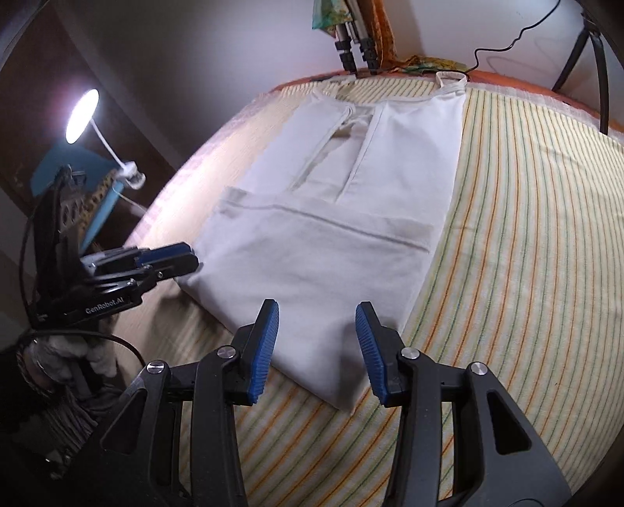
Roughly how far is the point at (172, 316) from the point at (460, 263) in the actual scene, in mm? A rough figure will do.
approximately 251mm
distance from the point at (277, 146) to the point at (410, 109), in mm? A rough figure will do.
approximately 164mm
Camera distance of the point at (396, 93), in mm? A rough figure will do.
approximately 265mm
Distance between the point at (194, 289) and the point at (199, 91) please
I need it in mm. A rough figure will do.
approximately 911mm
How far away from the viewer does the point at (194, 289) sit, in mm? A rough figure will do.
approximately 190mm
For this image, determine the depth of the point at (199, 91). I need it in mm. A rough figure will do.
approximately 722mm
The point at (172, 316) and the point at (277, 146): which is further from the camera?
the point at (277, 146)
